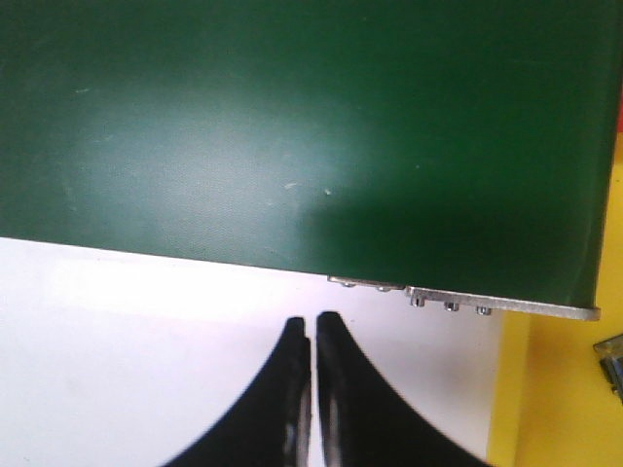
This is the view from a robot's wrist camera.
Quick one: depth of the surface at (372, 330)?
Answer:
It's roughly 27cm from the lens.
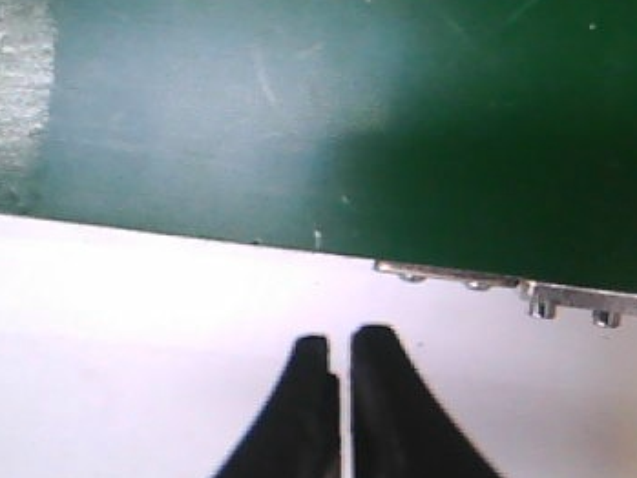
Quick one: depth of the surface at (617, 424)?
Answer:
It's roughly 27cm from the lens.
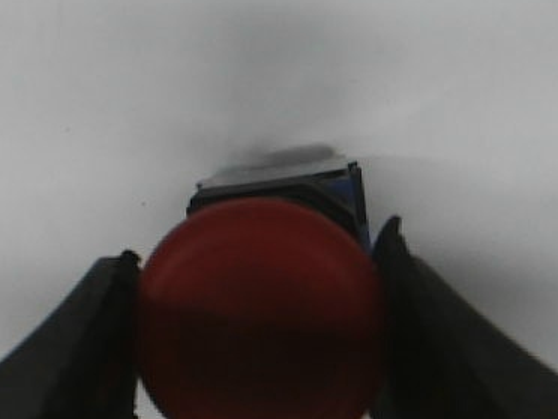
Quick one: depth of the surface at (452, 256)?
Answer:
It's roughly 19cm from the lens.
